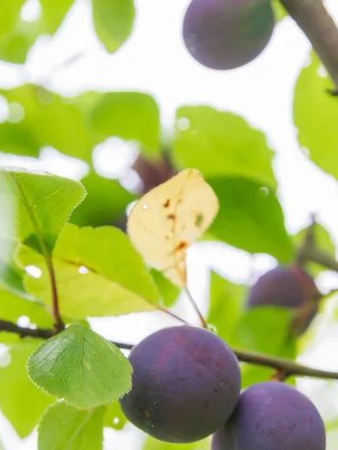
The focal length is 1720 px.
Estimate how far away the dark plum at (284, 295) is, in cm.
65.6
